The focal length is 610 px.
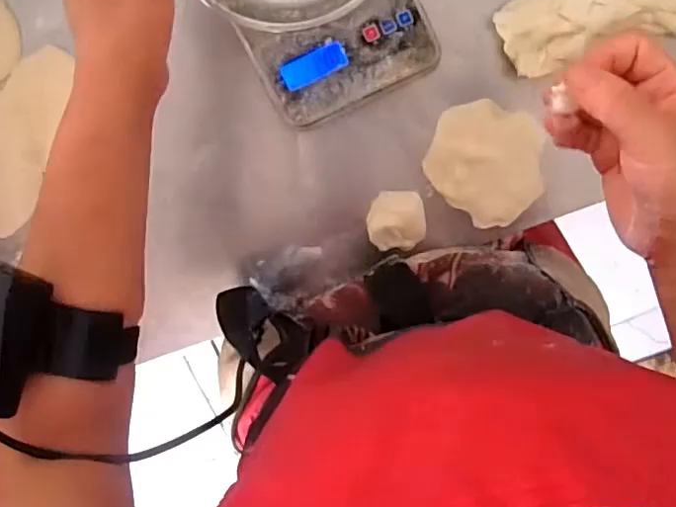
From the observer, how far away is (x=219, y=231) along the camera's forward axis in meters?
0.561

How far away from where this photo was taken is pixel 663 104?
0.829 feet

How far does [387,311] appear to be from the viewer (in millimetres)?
413

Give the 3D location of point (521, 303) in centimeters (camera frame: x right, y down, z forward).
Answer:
(13.1, 3.5, 41.9)

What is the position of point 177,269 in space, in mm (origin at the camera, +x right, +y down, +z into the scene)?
(-144, 14, 534)

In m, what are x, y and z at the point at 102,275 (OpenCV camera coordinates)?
(-0.117, 0.011, 0.287)

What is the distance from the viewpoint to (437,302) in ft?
1.346

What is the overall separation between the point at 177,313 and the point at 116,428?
223mm

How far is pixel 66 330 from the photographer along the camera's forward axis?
27.8 centimetres

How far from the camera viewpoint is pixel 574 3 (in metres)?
0.434

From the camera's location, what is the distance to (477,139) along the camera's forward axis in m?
0.492

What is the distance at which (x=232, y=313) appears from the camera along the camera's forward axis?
0.459 m

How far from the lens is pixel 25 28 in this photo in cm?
45.6
